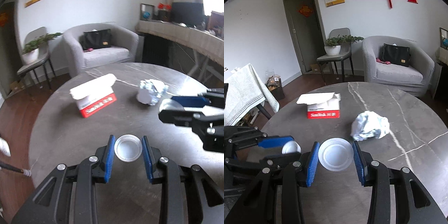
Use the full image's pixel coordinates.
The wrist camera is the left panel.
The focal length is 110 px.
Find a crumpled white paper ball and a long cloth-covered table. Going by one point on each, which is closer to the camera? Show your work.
Crumpled white paper ball: pixel (151, 94), depth ≈ 19.6 cm
Long cloth-covered table: pixel (200, 39), depth ≈ 56.6 cm
Comparison: 19.6 < 56.6
Closer: crumpled white paper ball
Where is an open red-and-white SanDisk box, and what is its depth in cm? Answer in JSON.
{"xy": [95, 99], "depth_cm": 19.9}
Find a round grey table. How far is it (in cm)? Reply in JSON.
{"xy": [75, 135], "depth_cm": 16.3}
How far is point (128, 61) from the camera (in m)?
1.090
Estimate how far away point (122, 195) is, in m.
0.107
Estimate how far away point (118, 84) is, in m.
0.264
